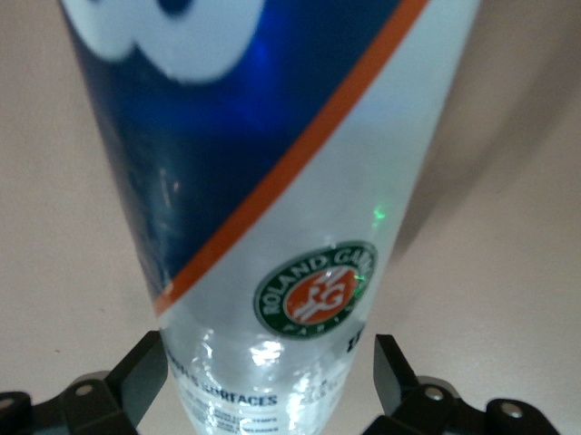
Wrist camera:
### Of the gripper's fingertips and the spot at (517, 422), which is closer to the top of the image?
the gripper's fingertips

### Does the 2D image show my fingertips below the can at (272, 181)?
yes

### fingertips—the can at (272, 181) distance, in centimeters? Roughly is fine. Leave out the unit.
10

